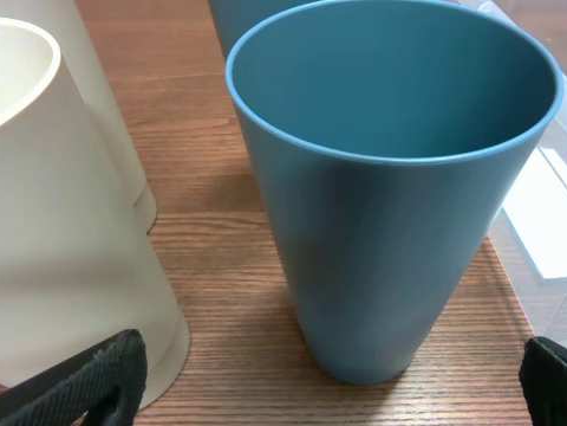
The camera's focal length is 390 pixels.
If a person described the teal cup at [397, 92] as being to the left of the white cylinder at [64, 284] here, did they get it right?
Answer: no
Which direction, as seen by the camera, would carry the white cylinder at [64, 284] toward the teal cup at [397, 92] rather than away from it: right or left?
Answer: right
